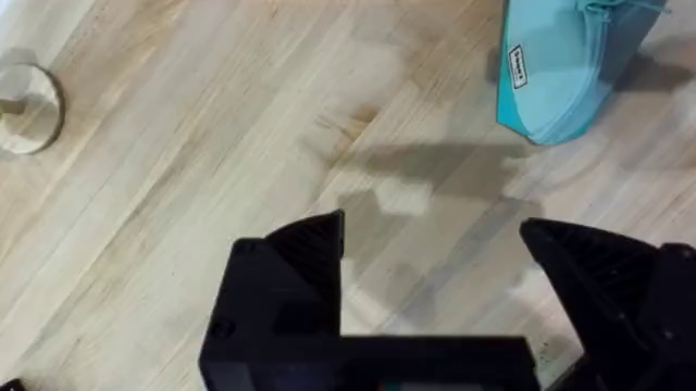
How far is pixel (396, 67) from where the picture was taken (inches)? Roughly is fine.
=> 15 inches
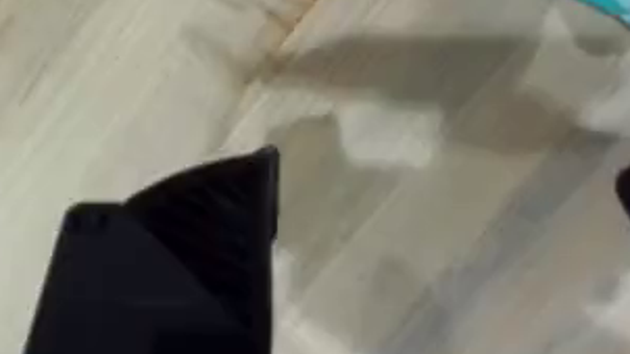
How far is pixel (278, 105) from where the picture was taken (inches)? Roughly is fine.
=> 15 inches
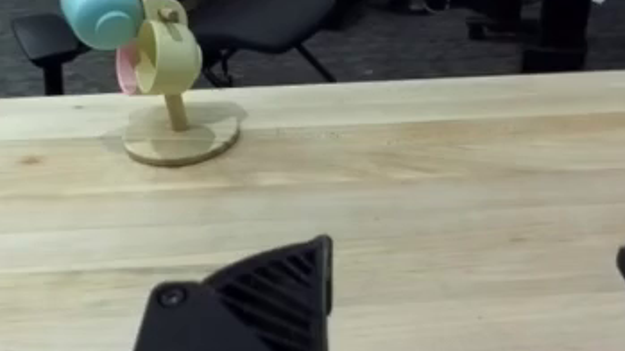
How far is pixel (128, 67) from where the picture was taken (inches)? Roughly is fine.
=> 20 inches
